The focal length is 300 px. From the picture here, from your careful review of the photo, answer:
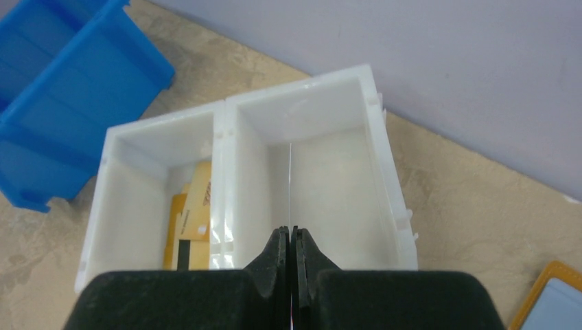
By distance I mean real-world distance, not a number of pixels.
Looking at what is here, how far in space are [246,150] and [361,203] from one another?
11.1 cm

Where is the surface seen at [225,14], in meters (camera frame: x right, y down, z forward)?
(-0.089, -0.193, 0.372)

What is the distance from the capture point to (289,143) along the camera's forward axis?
0.306 meters

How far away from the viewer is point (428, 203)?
0.839 feet

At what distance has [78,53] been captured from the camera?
0.946ft

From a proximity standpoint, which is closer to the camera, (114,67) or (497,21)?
(497,21)

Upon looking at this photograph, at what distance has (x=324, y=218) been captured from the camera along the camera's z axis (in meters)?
0.270

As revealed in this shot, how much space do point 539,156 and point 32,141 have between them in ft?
1.489

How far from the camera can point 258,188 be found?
26.0 cm

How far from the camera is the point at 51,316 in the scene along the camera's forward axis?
306 mm

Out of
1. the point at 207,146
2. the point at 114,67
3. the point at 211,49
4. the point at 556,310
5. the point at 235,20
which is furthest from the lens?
the point at 211,49

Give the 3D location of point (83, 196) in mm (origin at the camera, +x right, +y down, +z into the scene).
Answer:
(-259, 35, 358)

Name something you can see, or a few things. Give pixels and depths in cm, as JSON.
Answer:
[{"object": "divided bin", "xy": [226, 137], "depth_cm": 23.5}, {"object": "card", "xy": [289, 184], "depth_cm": 29.2}]

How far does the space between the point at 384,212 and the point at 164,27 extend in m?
0.428

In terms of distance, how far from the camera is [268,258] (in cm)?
9.6

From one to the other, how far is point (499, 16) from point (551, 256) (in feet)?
0.583

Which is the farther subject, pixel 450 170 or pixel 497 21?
pixel 450 170

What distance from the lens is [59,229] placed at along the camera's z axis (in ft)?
1.141
